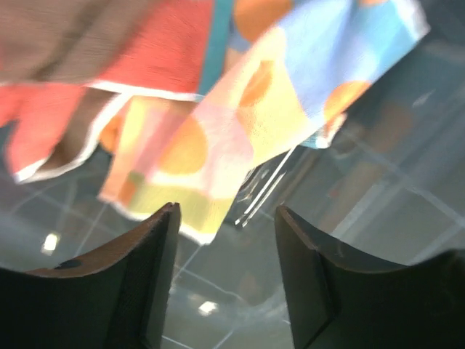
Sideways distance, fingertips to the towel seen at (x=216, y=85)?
Left: 0.7 centimetres.
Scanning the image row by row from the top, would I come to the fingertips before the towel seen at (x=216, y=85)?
No.
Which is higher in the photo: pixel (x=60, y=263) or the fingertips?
The fingertips.
